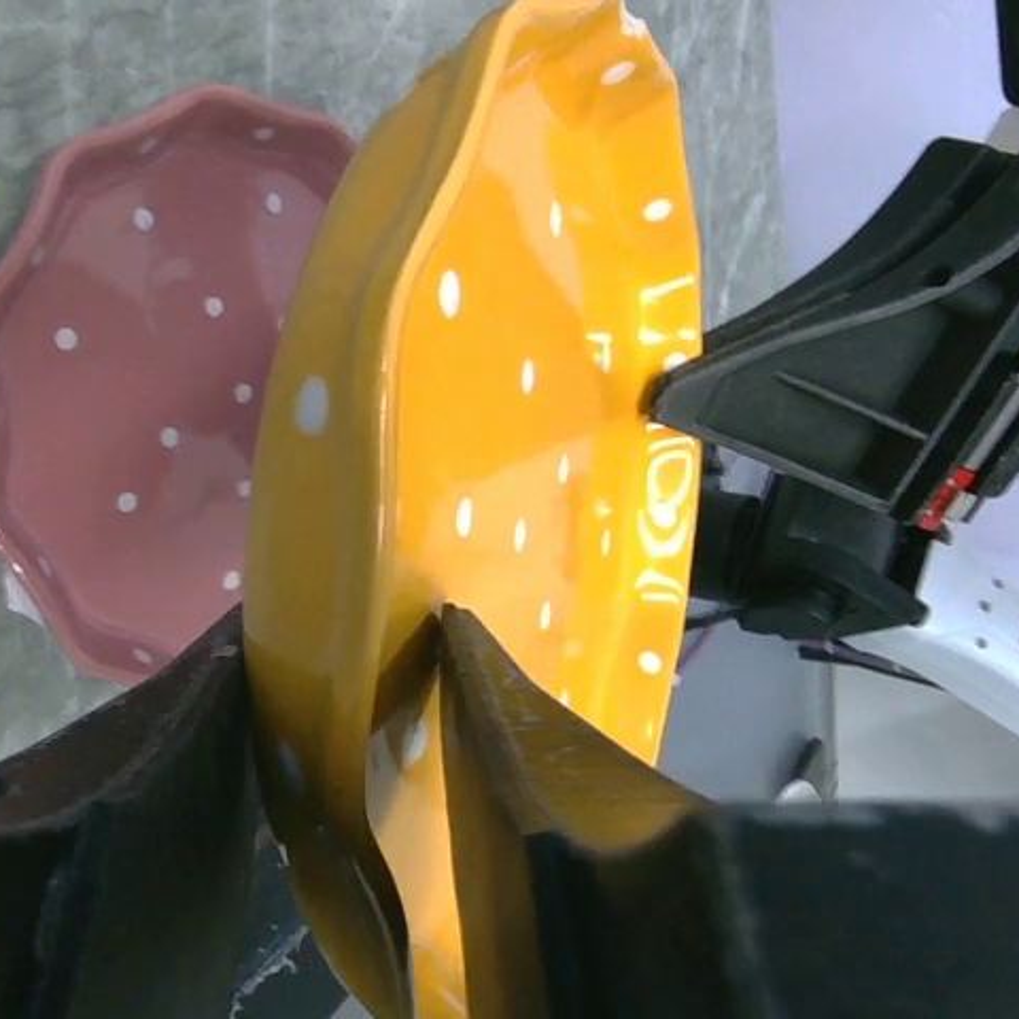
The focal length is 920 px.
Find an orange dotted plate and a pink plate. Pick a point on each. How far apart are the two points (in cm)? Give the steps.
Orange dotted plate: at (474, 482), depth ≈ 16.7 cm
Pink plate: at (130, 302), depth ≈ 27.2 cm
Offset in the image plane ≈ 10.9 cm
Depth offset = 27.2 - 16.7 = 10.5 cm
Distance = √(offset in the image plane² + depth offset²) = √(10.9² + 10.5²) = 15.1 cm
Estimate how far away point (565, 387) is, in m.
0.207
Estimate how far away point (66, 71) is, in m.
0.258
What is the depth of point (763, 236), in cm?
63.7
